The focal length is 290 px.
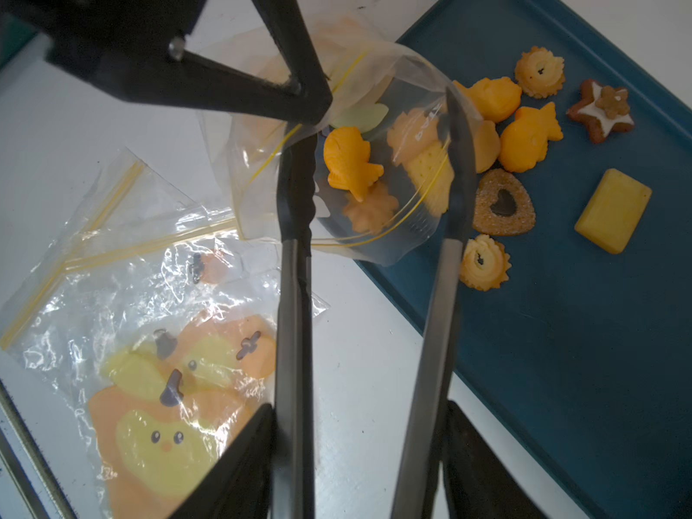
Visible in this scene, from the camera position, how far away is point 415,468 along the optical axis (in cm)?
7.8

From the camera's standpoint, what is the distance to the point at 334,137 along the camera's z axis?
192 millimetres

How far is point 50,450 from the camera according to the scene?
0.24 metres

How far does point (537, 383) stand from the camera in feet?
0.71

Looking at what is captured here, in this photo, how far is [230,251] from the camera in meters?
0.24

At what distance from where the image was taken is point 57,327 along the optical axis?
0.25 meters

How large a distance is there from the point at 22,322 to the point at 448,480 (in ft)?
1.12

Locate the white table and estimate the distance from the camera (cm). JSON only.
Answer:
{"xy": [371, 359], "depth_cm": 22.8}

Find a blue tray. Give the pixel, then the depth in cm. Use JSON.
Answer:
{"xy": [606, 359], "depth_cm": 21.5}

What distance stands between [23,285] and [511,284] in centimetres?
40.4

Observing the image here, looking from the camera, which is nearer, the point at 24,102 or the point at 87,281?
the point at 87,281

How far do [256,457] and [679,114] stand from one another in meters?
0.36

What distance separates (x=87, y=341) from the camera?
243mm

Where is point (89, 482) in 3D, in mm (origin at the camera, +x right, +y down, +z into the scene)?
(-197, 160, 231)

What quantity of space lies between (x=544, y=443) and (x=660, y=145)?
24.3 cm

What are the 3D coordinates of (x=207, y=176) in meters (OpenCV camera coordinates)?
(-0.120, -0.067, 0.253)

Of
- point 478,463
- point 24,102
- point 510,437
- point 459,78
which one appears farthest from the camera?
point 24,102

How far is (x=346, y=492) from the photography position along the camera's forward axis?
0.22 m

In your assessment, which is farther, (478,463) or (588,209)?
(588,209)
